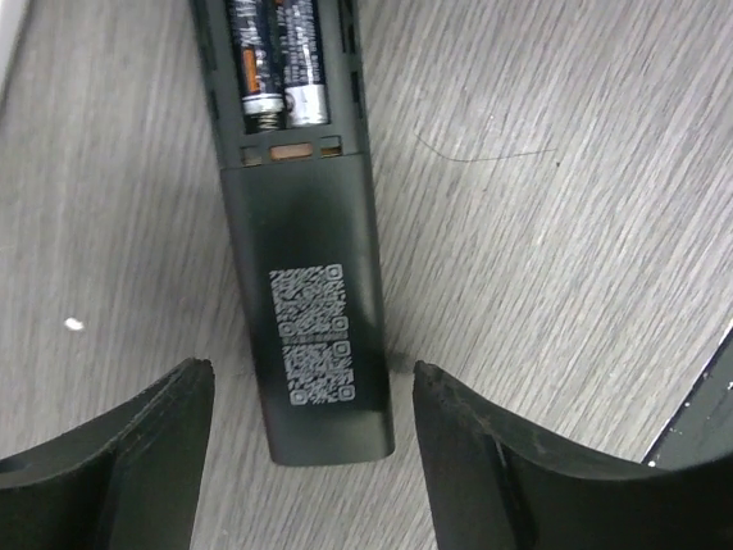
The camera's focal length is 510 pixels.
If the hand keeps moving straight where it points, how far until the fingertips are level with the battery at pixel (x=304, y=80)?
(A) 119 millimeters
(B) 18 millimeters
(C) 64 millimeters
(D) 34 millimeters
(D) 34 millimeters
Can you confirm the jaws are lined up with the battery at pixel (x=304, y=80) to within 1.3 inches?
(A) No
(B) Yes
(A) No
